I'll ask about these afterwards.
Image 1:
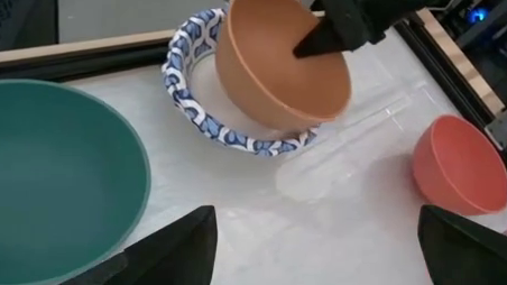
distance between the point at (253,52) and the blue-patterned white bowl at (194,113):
90 mm
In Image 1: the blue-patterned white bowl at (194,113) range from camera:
359 mm
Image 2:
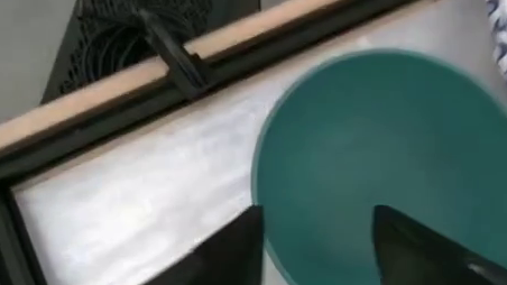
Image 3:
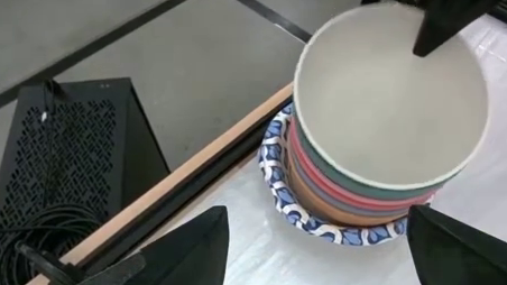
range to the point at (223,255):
99 mm
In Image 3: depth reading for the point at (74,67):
1691 mm
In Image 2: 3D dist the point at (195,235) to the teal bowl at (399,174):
144 mm
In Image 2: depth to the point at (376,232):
97 mm
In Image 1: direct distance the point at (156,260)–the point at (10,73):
368 mm
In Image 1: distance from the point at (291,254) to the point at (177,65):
231 mm
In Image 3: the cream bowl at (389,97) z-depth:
328 mm
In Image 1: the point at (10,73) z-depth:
362 mm
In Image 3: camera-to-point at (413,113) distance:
318 mm
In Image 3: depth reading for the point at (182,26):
1856 mm
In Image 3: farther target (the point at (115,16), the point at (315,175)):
The point at (115,16)
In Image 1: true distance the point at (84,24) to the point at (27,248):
1354 mm
